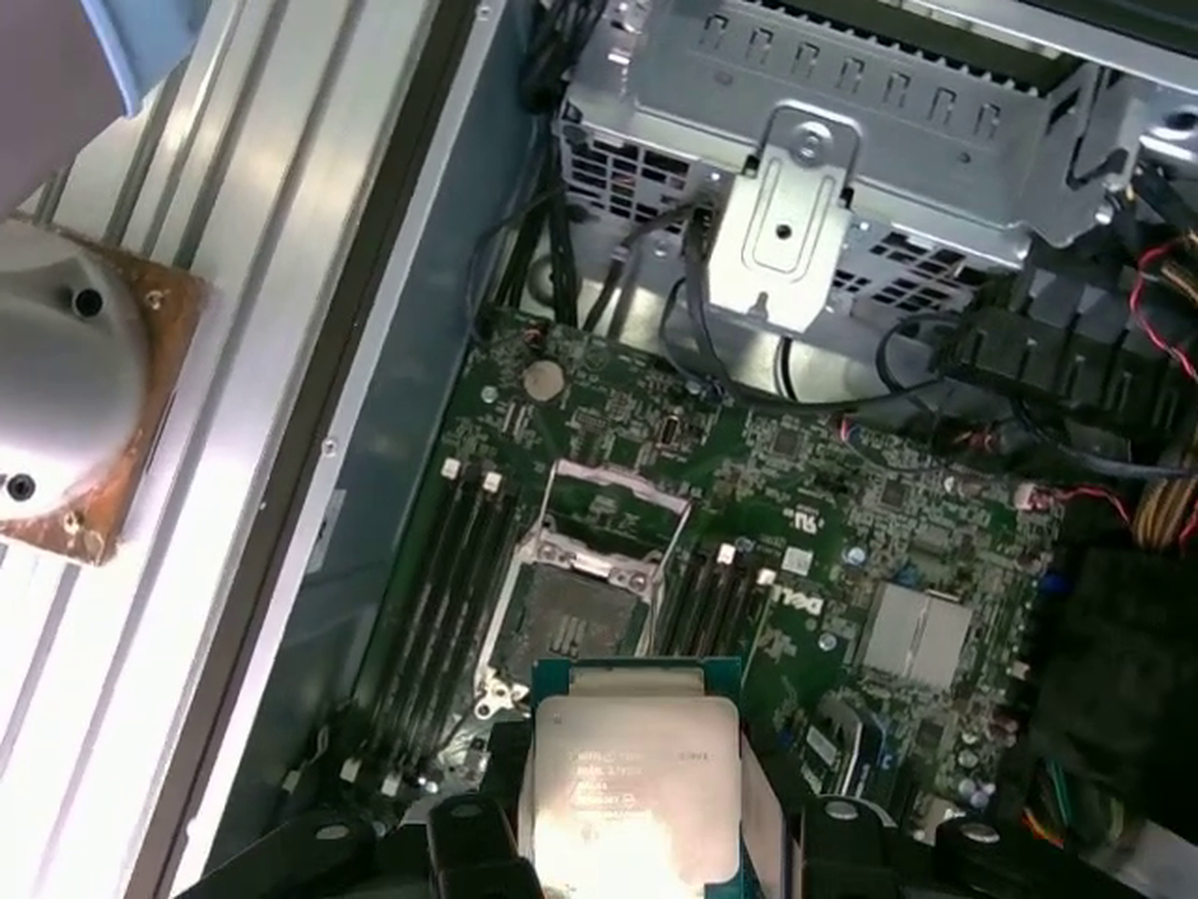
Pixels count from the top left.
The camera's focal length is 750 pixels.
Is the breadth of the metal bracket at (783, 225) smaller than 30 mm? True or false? False.
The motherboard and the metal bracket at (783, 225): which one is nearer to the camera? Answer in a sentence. I'd say the metal bracket.
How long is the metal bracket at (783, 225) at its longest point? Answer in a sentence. I'd say 87 mm.
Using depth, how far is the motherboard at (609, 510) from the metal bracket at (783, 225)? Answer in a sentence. It's about 153 mm.
